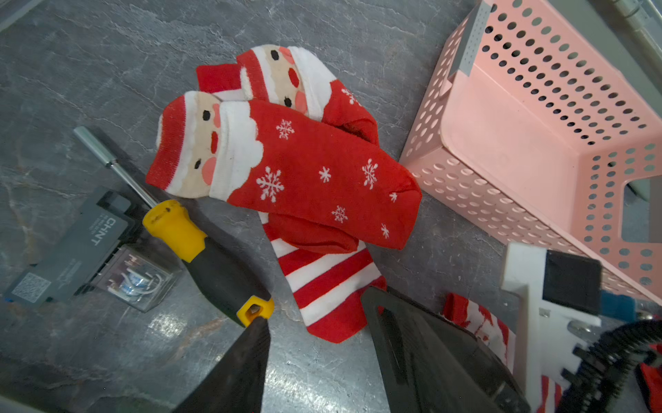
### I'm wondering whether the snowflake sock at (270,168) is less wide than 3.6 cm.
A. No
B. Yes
A. No

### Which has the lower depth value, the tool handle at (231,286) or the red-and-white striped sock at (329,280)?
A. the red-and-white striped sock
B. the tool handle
B. the tool handle

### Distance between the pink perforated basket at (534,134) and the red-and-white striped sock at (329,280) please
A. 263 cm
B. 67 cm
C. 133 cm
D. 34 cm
D. 34 cm

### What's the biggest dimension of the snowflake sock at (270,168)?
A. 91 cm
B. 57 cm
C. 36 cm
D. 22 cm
D. 22 cm

